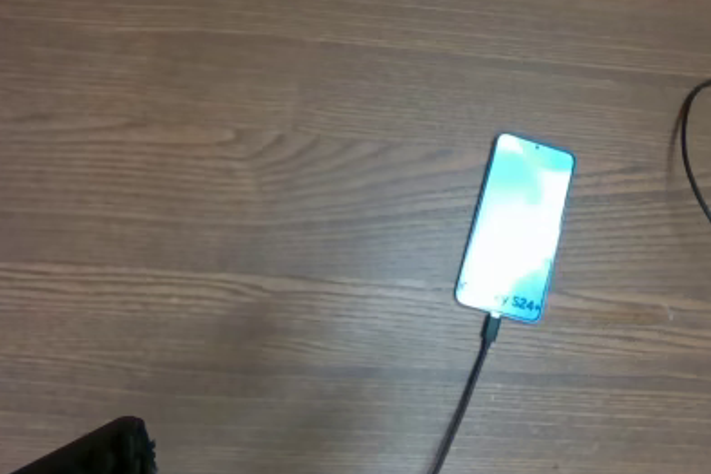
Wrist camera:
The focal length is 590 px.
Question: What is the Euclidean distance from the gripper fingertips to the phone? Tell me briefly.
Answer: About 16.5 inches from the phone.

